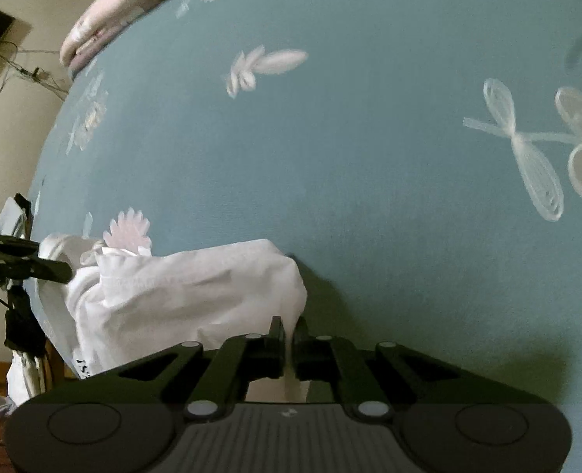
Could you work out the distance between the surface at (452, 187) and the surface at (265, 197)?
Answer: Best guess: 16.0 cm.
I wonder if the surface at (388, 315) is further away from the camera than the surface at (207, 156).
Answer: no
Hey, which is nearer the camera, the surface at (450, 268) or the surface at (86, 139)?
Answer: The surface at (450, 268) is closer to the camera.
